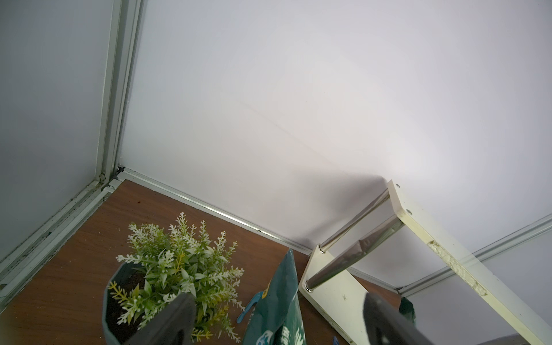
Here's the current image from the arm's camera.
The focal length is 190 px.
the small plant at x=182, y=265 horizontal side vs hand: left
end effector approach distance the small plant at x=182, y=265: 99 millimetres
